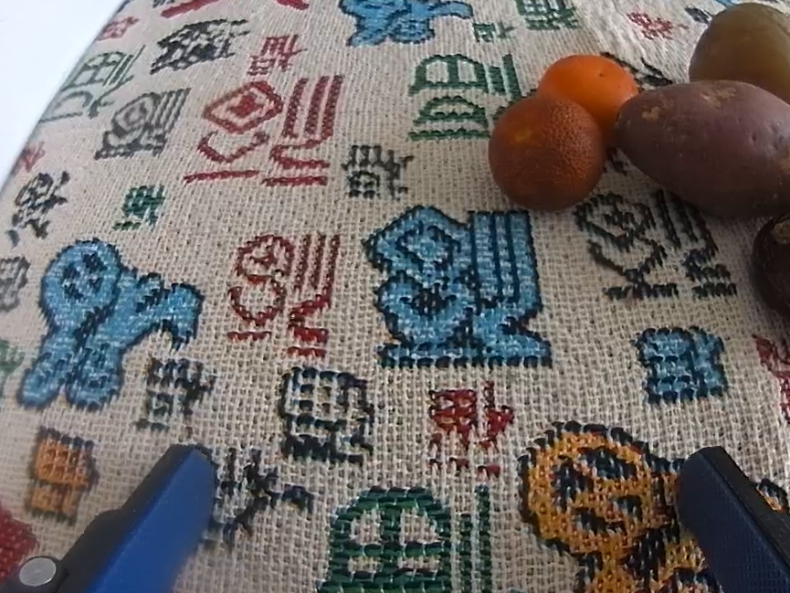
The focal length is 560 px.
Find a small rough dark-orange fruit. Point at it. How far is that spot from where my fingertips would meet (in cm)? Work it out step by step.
Where the fingertips would meet: at (441, 437), depth: about 13.1 cm
Small rough dark-orange fruit: at (548, 153), depth: about 13.9 cm
Forward = object depth - fingertip depth = 13.9 - 13.1 = 0.8 cm
Right of the fingertips: about 2.7 cm
Down from the fingertips: about -7.0 cm
Distance = sqrt(forward^2 + right^2 + down^2) = sqrt(0.8^2 + 2.7^2 + (-7.0)^2) = 7.5 cm
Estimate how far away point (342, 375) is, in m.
0.127
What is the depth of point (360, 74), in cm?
20.1
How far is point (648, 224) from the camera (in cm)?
15.4
